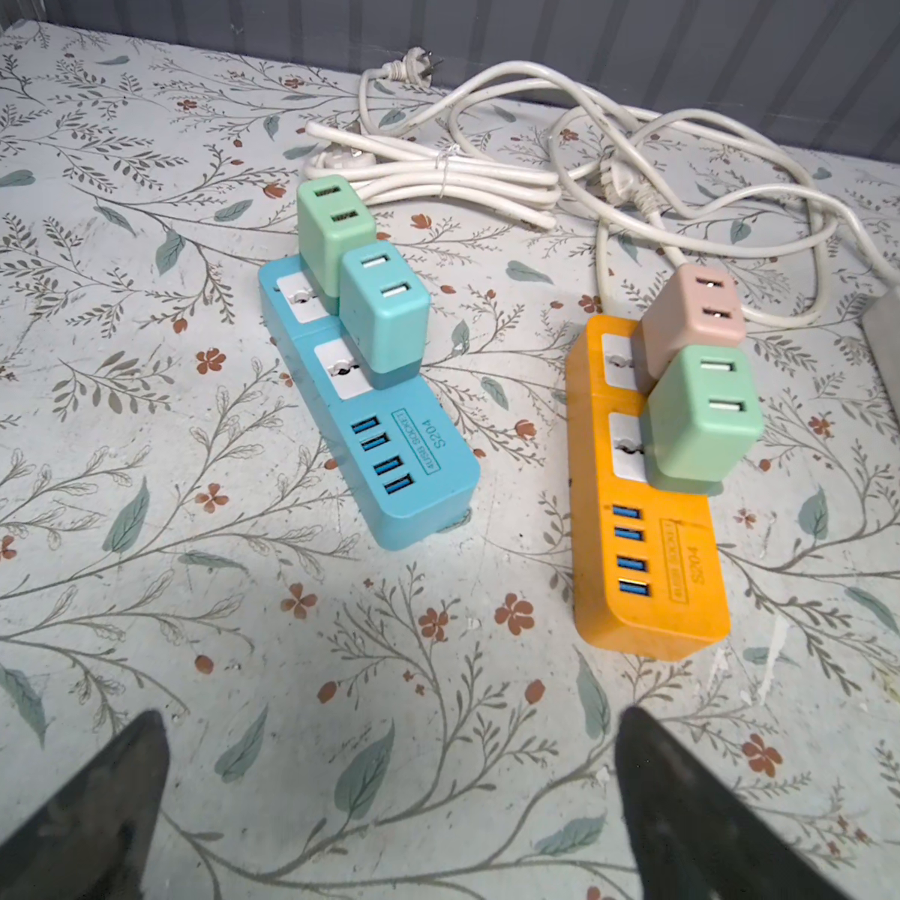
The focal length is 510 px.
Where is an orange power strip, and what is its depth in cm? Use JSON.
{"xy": [652, 604], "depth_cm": 19.6}
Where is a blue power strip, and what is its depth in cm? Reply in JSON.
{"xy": [406, 460], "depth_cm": 22.0}
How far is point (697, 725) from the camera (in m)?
0.203
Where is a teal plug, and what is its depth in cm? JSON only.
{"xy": [701, 410], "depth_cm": 18.7}
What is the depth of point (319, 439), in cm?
25.8
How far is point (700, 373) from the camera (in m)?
0.195
